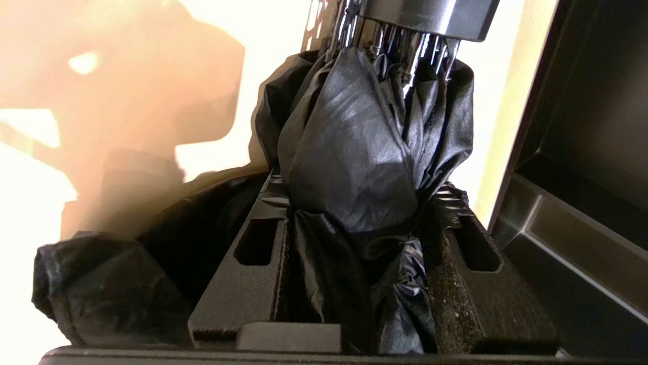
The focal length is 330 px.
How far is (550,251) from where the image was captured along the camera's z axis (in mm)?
562

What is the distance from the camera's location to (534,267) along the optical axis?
562 millimetres

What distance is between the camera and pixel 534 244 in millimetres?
586
